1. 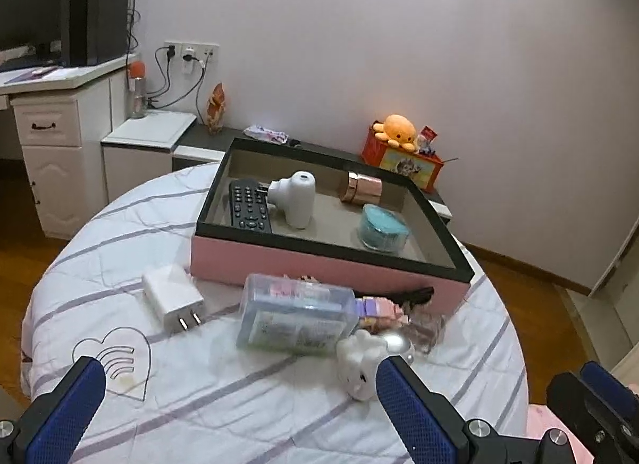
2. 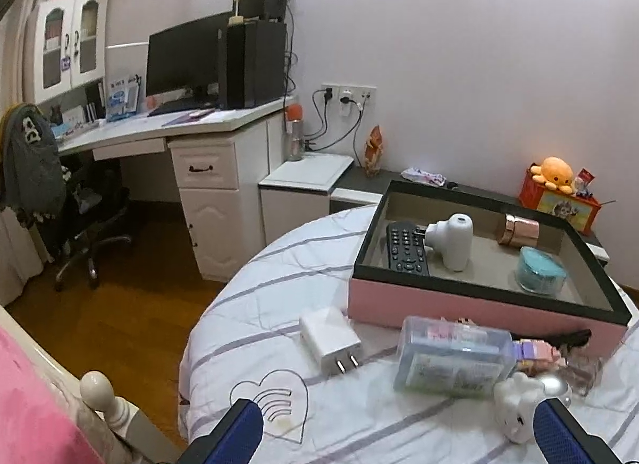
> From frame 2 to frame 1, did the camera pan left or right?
right
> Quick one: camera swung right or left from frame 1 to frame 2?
left
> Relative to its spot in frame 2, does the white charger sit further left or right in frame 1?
left
